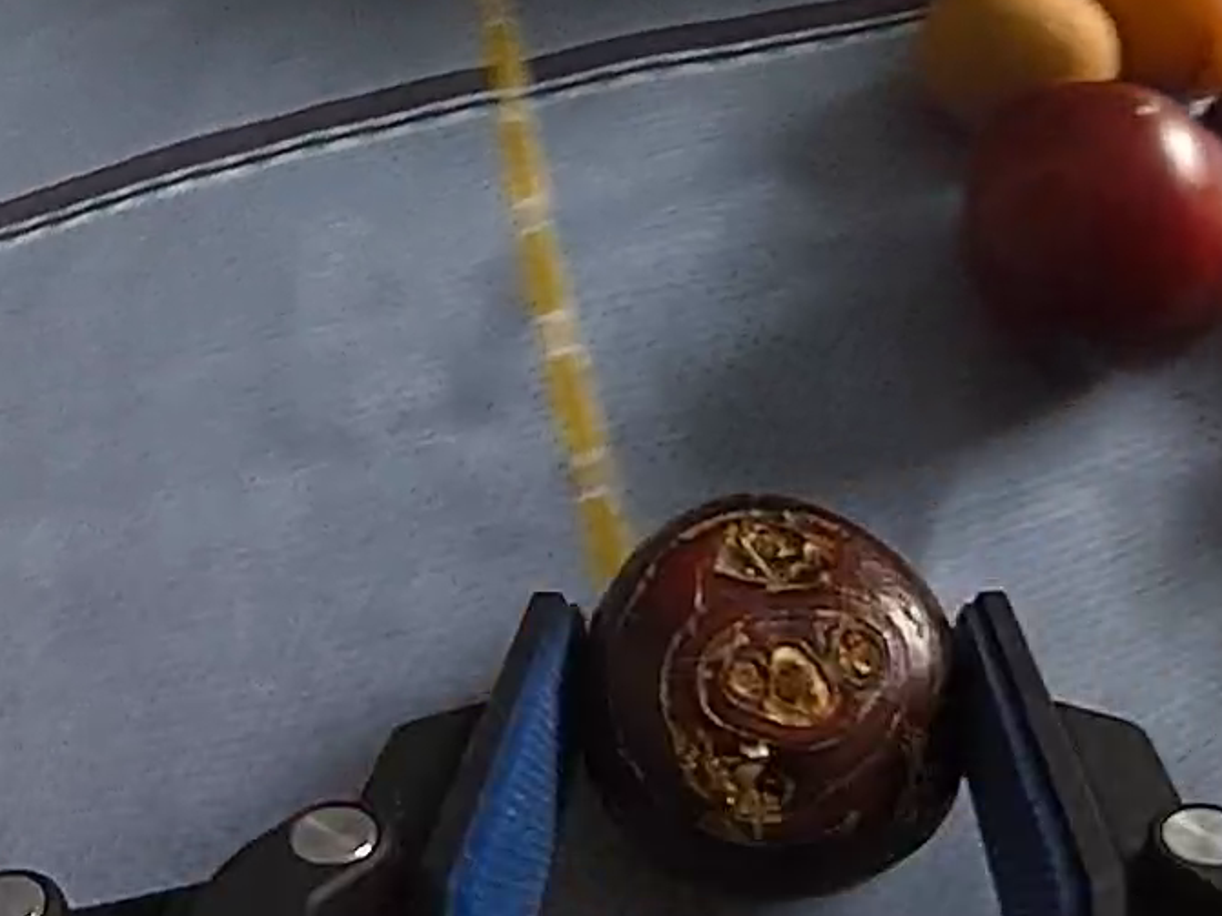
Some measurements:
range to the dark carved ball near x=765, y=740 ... 10.0 centimeters
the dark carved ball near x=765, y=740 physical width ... 3.5 centimeters
